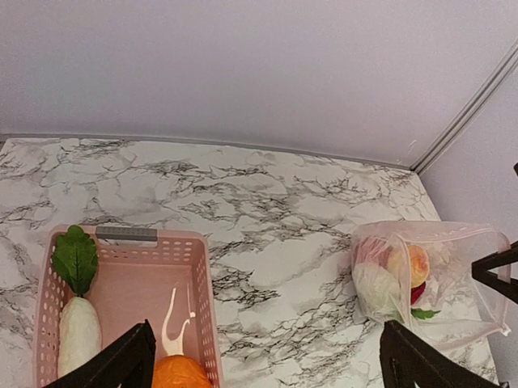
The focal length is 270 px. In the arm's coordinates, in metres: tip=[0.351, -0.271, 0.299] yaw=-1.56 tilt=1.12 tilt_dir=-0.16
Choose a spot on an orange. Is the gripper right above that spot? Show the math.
Orange: pixel (175, 371)
Where the gripper would land: (199, 365)
Error right in the picture ≈ -0.027 m
Error up in the picture ≈ -0.011 m
Picture right, in the arm's axes = (cos(yaw), sin(yaw)) = (cos(-1.56), sin(-1.56)) = (0.011, -1.000)
Picture up, in the arm's axes = (-sin(yaw), cos(yaw)) = (1.000, 0.011)
Move = error right × picture right + error up × picture up = -0.027 × (0.011, -1.000) + (-0.011) × (1.000, 0.011) = (-0.011, 0.027) m
Goal = tip + move = (0.351, -0.271) + (-0.011, 0.027) = (0.340, -0.244) m
Length of the move = √((-0.011)² + 0.027²) = 0.029 m
Lined up (within 0.02 m)? 0.029 ≥ 0.02, so no
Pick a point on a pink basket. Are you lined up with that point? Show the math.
Pink basket: pixel (137, 276)
Where the gripper would land: (199, 365)
Error right in the picture ≈ -0.095 m
Error up in the picture ≈ 0.115 m
Picture right, in the arm's axes = (cos(yaw), sin(yaw)) = (cos(-1.56), sin(-1.56)) = (0.011, -1.000)
Picture up, in the arm's axes = (-sin(yaw), cos(yaw)) = (1.000, 0.011)
Move = error right × picture right + error up × picture up = -0.095 × (0.011, -1.000) + 0.115 × (1.000, 0.011) = (0.114, 0.096) m
Goal = tip + move = (0.351, -0.271) + (0.114, 0.096) = (0.465, -0.175) m
Length of the move = √(0.114² + 0.096²) = 0.149 m
Lined up (within 0.02 m)? 0.149 ≥ 0.02, so no
